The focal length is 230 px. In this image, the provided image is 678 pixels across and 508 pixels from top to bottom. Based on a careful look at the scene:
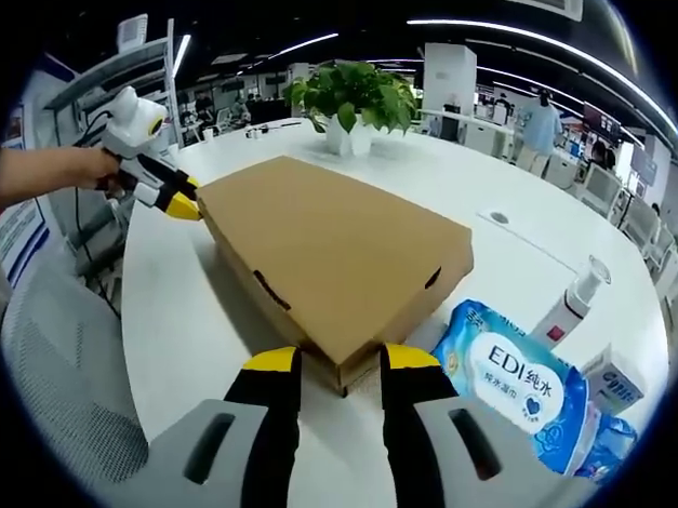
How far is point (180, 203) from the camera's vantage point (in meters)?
0.218

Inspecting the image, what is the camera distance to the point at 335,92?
0.460 m

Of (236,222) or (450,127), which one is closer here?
(236,222)

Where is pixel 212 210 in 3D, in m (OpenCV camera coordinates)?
(-0.130, -0.044, 0.205)

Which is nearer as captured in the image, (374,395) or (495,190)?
(374,395)

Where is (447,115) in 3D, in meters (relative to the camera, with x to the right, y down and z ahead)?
(1.586, -2.024, 2.606)

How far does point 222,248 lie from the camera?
203 mm

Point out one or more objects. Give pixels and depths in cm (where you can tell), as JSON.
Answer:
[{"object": "grey mesh chair", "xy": [57, 382]}, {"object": "closed brown cardboard shoe box", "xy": [333, 246], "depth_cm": 15.5}, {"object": "potted plant", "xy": [349, 95], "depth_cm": 46.9}, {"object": "pump bottle", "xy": [571, 301]}]

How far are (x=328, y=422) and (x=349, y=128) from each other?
541 mm

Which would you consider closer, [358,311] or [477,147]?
[358,311]

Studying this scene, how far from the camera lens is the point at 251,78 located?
4.591 meters

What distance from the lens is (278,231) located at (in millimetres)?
171

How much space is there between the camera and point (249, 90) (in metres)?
4.733

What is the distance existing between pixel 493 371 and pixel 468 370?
2.2 centimetres

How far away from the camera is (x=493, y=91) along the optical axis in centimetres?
367.7

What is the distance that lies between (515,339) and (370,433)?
141 millimetres

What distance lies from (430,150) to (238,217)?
720 millimetres

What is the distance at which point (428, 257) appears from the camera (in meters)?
0.144
